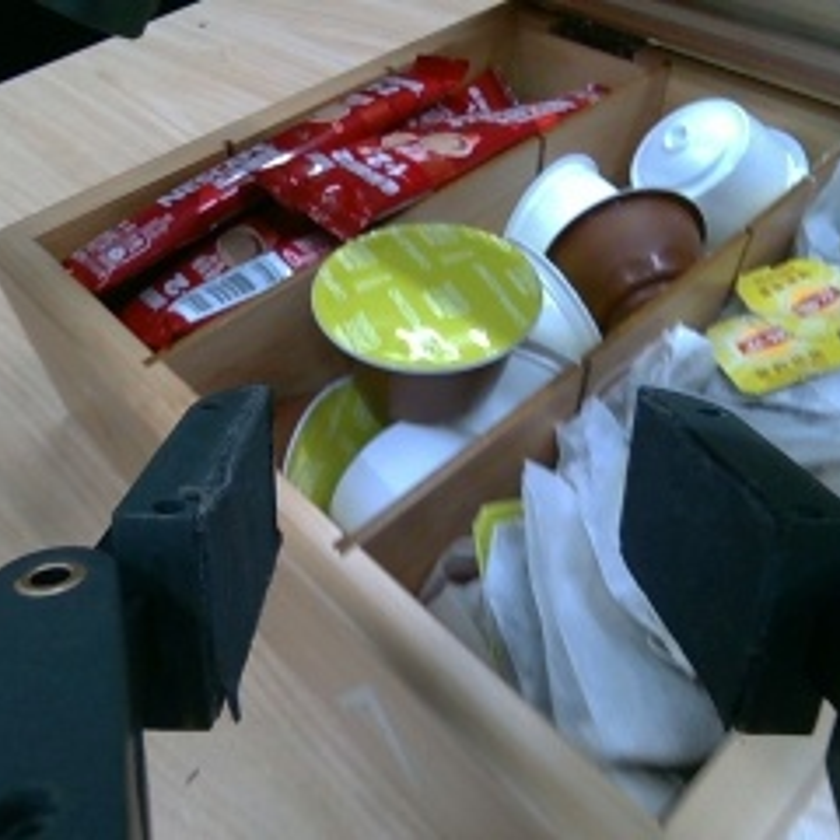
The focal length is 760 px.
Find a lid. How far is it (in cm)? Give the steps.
Location: (425, 295)
Edges: (313, 299), (540, 299)
Size in pixels = 540 - 313 = 227 px
Physical size ≈ 5.2 cm
Depth = focal length · physical size / size in pixels = 760 · 5.2 / 227 = 17.4 cm
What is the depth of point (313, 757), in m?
0.188
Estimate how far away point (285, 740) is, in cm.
19.2
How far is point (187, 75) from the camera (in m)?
0.424
